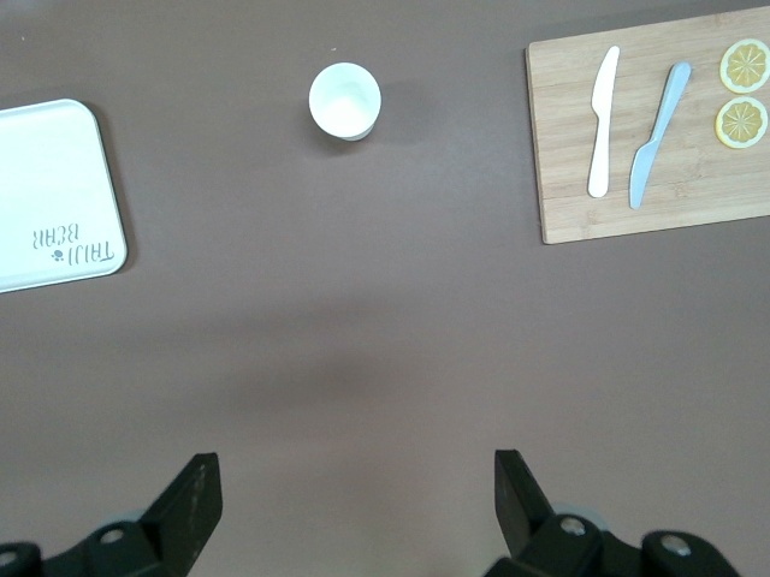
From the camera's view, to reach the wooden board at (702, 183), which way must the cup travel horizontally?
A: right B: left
A
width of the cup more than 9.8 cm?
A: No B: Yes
A
